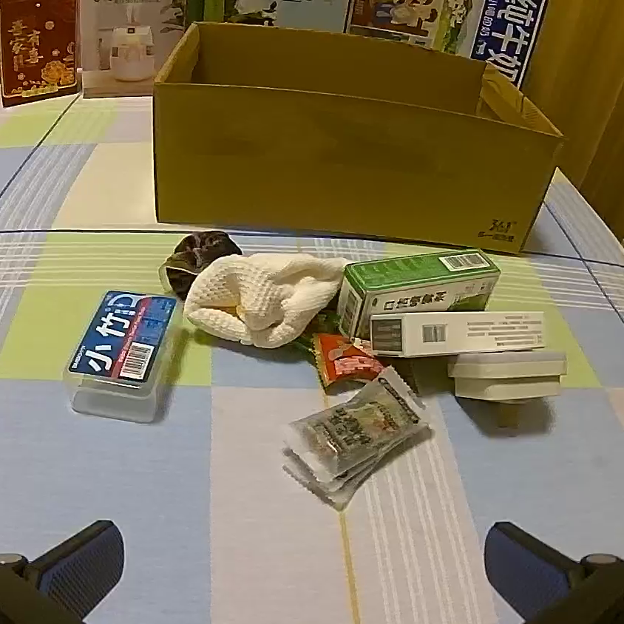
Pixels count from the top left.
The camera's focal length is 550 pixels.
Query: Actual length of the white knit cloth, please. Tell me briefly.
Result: Approximately 0.092 metres.
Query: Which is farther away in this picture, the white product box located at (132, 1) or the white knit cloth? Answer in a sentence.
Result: It would be the white product box.
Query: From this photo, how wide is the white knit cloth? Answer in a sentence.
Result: I'd put it at 0.059 metres.
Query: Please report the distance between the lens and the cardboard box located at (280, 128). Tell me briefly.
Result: Approximately 0.383 metres.
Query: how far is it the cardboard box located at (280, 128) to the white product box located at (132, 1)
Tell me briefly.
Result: Straight line: 0.363 metres.
